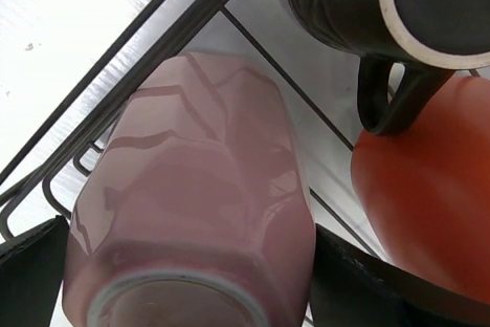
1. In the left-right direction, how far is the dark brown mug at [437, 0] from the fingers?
right by 61 mm
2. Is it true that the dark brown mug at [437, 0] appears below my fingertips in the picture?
no
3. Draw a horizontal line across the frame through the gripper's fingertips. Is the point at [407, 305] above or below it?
below
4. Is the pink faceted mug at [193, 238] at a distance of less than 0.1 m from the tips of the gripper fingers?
yes
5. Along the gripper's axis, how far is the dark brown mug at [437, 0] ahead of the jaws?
about 12 mm
